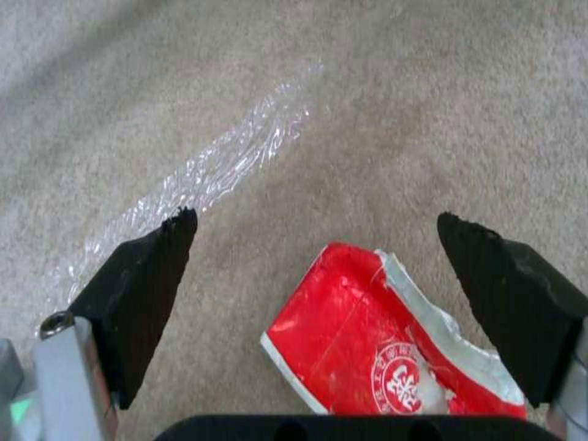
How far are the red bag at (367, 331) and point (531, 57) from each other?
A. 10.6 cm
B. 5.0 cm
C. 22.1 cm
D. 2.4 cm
C

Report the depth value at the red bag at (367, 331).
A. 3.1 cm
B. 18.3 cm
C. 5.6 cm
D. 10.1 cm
B

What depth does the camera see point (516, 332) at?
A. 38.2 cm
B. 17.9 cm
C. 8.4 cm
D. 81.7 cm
C

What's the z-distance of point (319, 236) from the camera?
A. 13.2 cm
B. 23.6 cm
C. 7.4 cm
B

